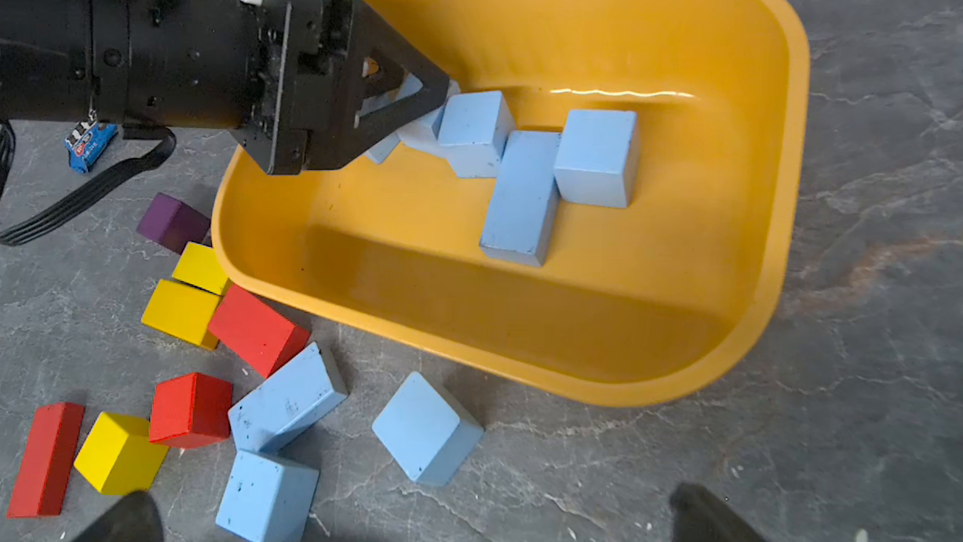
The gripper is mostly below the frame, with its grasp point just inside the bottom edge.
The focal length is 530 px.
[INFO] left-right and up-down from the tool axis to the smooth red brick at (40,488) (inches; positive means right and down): -9, +7
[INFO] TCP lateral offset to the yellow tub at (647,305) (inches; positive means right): +4
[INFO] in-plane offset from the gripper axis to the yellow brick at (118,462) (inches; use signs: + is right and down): -6, +6
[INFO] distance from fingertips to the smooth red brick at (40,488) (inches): 13
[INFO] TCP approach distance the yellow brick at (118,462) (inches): 5
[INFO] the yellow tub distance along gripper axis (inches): 5
